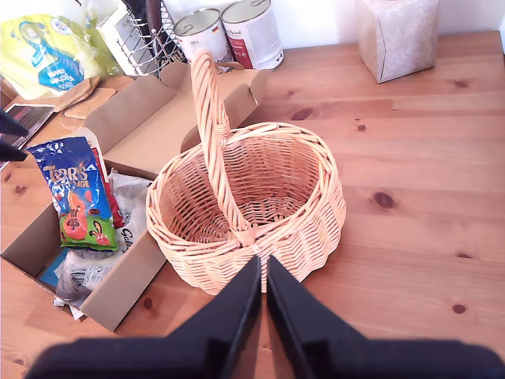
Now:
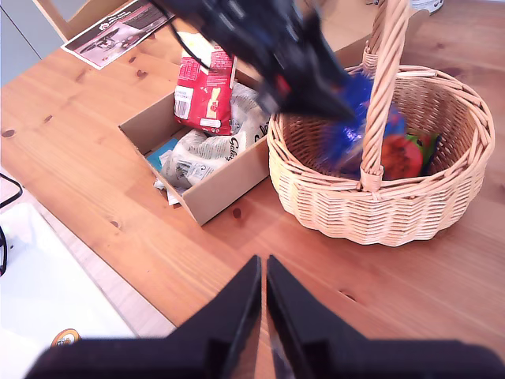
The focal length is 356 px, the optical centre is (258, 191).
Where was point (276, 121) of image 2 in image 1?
[152, 206]
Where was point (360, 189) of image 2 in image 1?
[241, 246]
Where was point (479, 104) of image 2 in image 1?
[316, 141]
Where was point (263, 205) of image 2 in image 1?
[173, 286]
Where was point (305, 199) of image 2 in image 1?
[200, 271]
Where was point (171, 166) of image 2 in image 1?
[65, 278]
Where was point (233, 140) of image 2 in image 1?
[124, 231]
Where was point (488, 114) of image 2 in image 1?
[325, 147]
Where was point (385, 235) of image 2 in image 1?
hidden
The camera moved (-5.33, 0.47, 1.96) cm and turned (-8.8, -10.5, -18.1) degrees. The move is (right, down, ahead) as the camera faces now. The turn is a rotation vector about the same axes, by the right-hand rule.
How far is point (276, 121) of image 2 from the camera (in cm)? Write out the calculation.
Same point in image 1: (152, 206)
Lens distortion: small
With the camera's turn undone = (152, 206) rotated by (8.8, 10.5, 18.1) degrees = (227, 129)
Shift in x = 227 - 276 = -49 px
Pixels from centre = 227 - 258 = -31 px
Depth = (focal length * move right - pixels from centre * move ahead) / shift = (356 * (-5.33) - (-31) * 1.96) / (-49) = (-1897.48 - (-60.76)) / (-49) = -1836.72 / (-49) = 37.5 cm
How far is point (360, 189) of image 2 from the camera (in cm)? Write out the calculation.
Same point in image 1: (241, 246)
Lens distortion: small
With the camera's turn undone = (241, 246) rotated by (8.8, 10.5, 18.1) degrees = (298, 194)
Shift in x = 298 - 360 = -62 px
Pixels from centre = 298 - 258 = 40 px
Depth = (focal length * move right - pixels from centre * move ahead) / shift = (356 * (-5.33) - 40 * 1.96) / (-62) = (-1897.48 - 78.4) / (-62) = -1975.88 / (-62) = 31.9 cm
